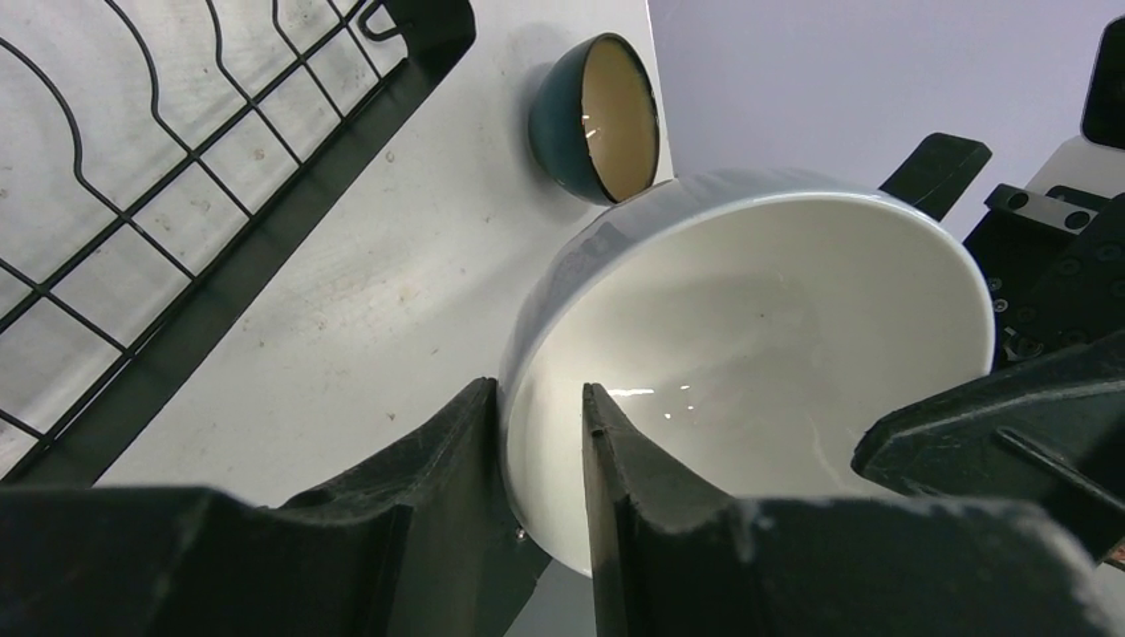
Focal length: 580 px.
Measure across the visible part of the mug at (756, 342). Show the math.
Real size ≈ 10.4 cm
Edges: (502, 411), (984, 281)
Apparent size = sqrt((984 - 502)^2 + (411 - 281)^2) = 499 px
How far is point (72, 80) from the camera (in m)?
0.209
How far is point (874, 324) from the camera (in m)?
0.145
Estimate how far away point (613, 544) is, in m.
0.070
